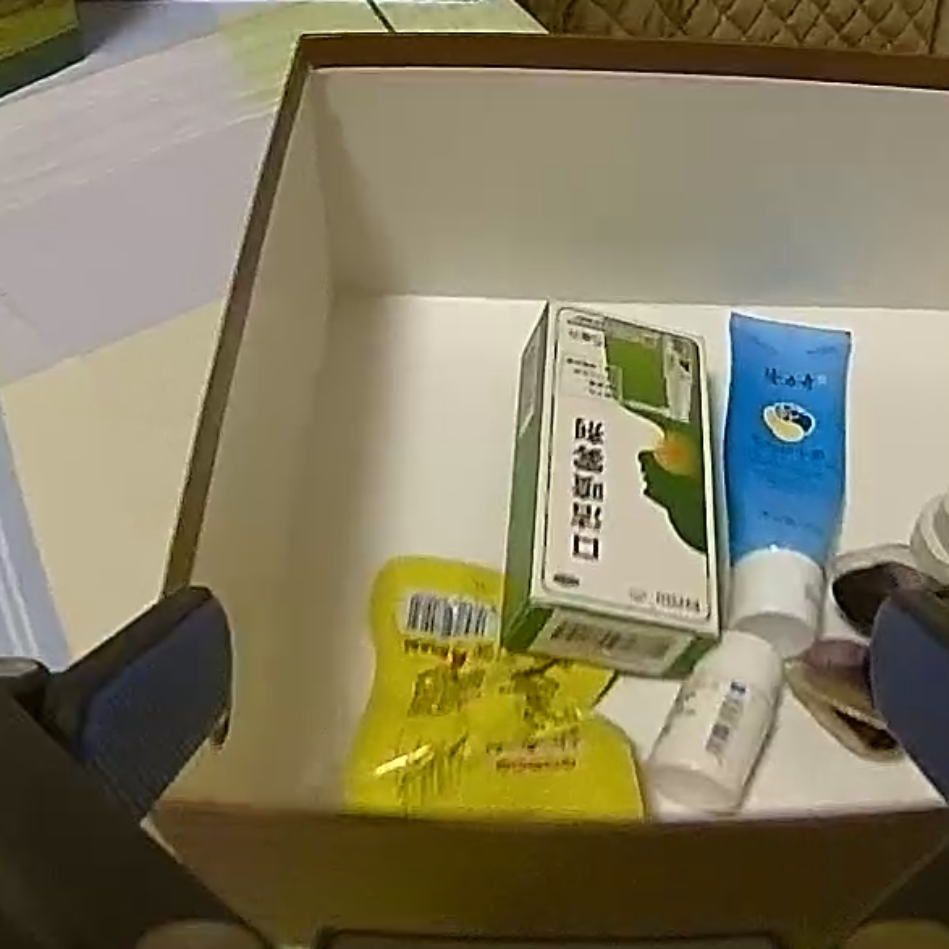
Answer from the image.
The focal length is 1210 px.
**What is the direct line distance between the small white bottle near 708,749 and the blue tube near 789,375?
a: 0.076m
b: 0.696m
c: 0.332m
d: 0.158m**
d

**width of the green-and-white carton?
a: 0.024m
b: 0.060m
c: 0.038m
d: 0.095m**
b

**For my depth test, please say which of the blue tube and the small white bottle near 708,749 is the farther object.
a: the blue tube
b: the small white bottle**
a

